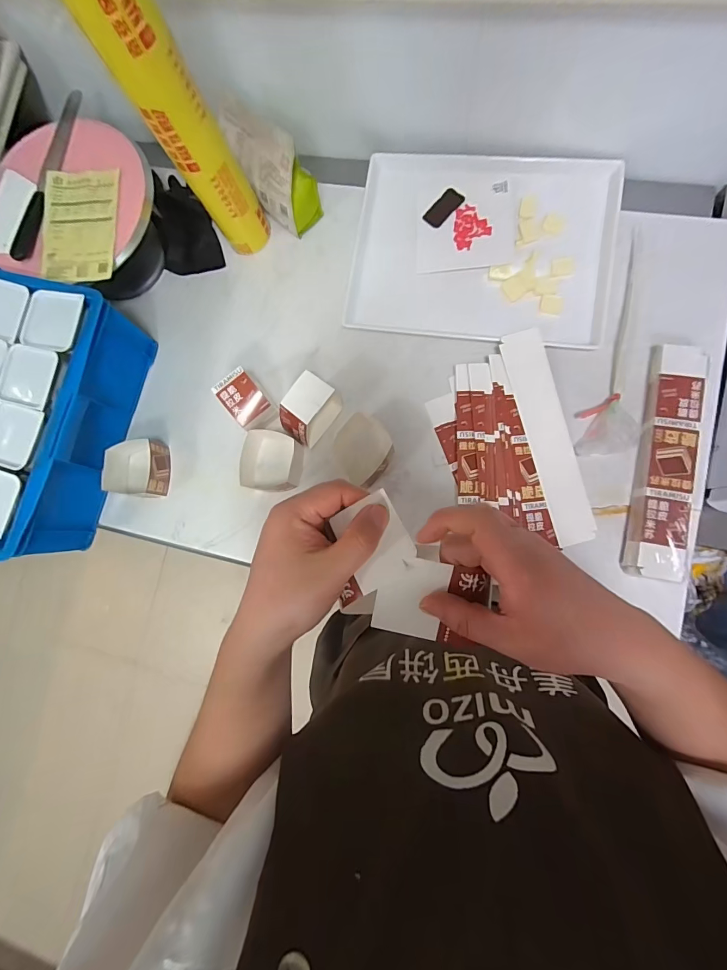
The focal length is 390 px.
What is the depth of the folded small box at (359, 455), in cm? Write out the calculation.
Edges: (381, 424), (341, 476)
Real span: about 10.9 cm
Apparent span = sqrt((381 - 341)^2 + (476 - 424)^2) = 66 px
Depth = focal length * real span / apparent span = 390 * 10.9 / 66 = 64.4 cm
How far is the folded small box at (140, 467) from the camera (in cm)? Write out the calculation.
Edges: (102, 467), (171, 467)
Real span: about 12.3 cm
Apparent span = 171 - 102 = 69 px
Depth = focal length * real span / apparent span = 390 * 12.3 / 69 = 69.5 cm
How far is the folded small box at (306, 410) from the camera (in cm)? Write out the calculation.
Edges: (328, 384), (289, 435)
Real span: about 10.8 cm
Apparent span = sqrt((328 - 289)^2 + (435 - 384)^2) = 64 px
Depth = focal length * real span / apparent span = 390 * 10.8 / 64 = 65.8 cm
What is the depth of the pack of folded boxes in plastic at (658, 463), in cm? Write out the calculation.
Edges: (687, 345), (653, 579)
Real span: about 35.4 cm
Apparent span = sqrt((687 - 653)^2 + (579 - 345)^2) = 236 px
Depth = focal length * real span / apparent span = 390 * 35.4 / 236 = 58.5 cm
